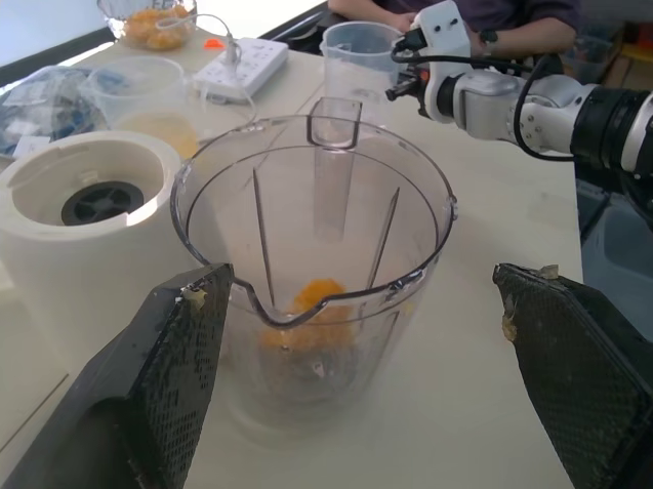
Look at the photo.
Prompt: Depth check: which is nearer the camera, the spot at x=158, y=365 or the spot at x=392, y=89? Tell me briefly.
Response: Should be the spot at x=158, y=365.

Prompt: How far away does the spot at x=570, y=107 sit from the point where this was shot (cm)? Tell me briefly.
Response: 31.3cm, roughly.

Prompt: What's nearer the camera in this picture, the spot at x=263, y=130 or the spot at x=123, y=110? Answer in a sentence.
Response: It looks like the spot at x=263, y=130 is nearer.

